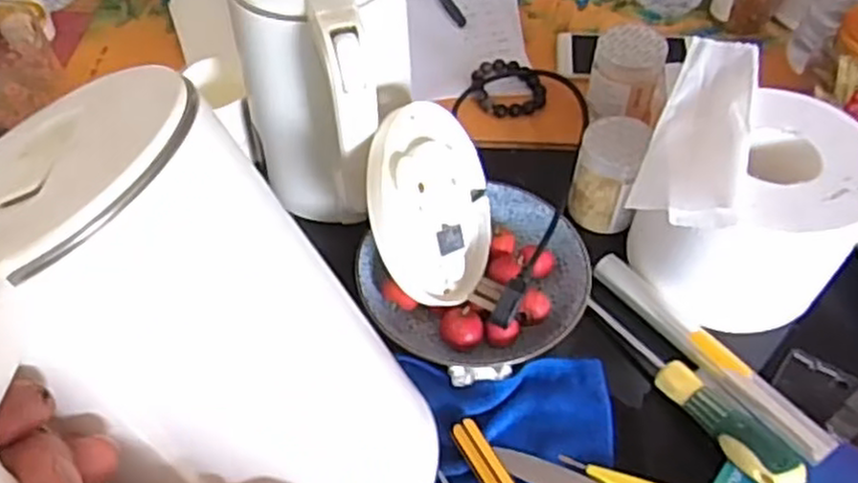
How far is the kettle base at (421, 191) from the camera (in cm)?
55.9
